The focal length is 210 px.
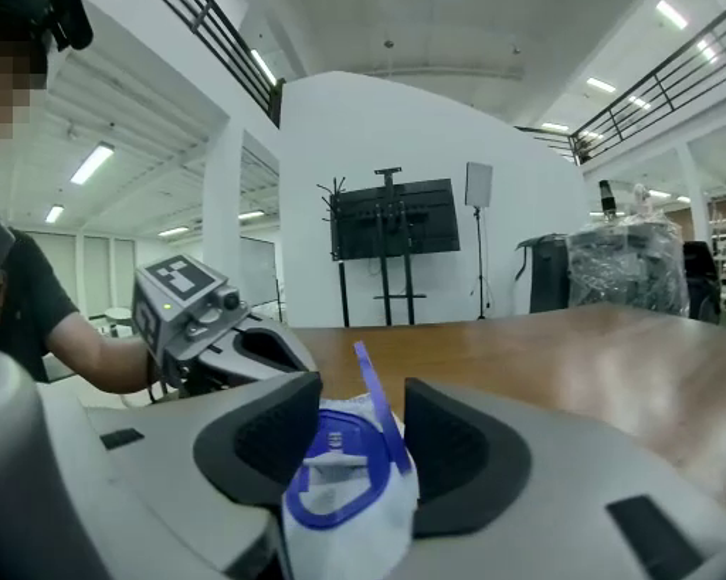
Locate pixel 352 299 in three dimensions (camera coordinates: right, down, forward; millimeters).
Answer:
(-110, 103, 2193)

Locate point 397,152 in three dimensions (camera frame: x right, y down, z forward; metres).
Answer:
(0.367, -1.450, 1.981)

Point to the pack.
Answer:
(342, 535)

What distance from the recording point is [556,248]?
1274 mm

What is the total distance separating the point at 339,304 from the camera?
227.8cm

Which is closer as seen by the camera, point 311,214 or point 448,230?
point 448,230

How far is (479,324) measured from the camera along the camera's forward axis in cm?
48.1

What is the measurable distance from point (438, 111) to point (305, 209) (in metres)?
1.88

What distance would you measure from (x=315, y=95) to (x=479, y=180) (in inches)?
87.08

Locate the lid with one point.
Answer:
(369, 481)

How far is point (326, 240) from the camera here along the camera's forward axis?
2.21 metres

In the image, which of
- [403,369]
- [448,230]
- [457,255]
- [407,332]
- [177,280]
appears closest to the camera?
[177,280]

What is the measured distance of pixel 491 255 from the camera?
78.91 inches

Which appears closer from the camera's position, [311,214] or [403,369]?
[403,369]

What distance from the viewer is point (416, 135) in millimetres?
1927

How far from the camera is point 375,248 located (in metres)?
1.88

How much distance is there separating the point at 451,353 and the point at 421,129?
245.6cm

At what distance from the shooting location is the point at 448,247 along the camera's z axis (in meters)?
1.77

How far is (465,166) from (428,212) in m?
0.81
